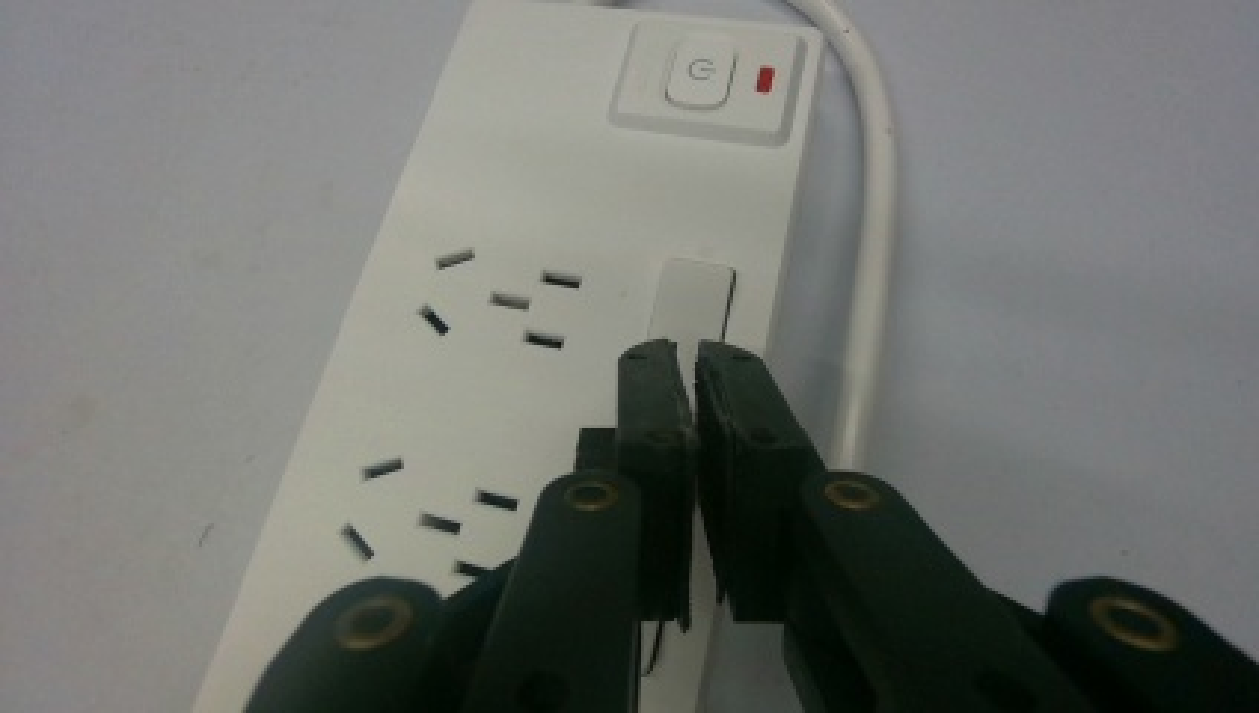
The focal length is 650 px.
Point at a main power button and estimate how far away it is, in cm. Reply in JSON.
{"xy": [702, 69], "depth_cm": 13.7}
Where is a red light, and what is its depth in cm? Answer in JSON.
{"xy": [767, 69], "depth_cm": 13.6}
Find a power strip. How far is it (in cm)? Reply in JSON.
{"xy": [589, 227], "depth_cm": 13.2}
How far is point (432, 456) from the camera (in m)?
0.121
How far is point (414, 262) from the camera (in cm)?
13.4
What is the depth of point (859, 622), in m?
0.055
